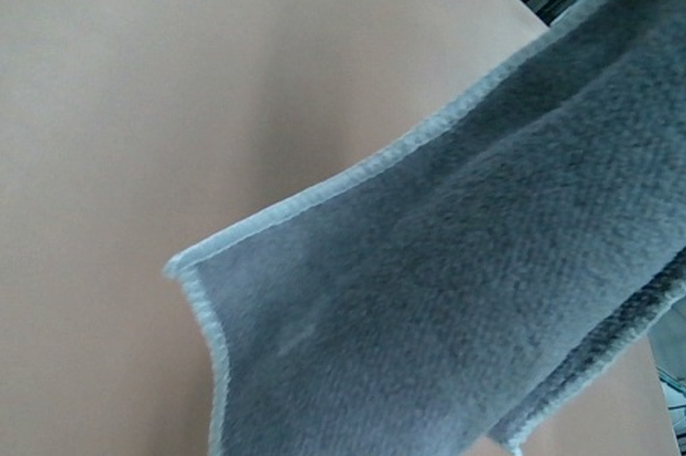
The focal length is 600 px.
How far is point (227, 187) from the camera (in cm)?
50.8
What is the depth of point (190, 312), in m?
0.430
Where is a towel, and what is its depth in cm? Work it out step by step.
Location: (409, 311)
Opposite edges: (441, 112), (617, 352)
Apparent size = √((617 − 441)² + (352 − 112)²) = 298 px
Real size ≈ 8.3 cm
Distance from the camera = focal length × real size ÷ apparent size = 600 × 8.3 ÷ 298 = 16.7 cm
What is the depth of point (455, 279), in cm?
16.9
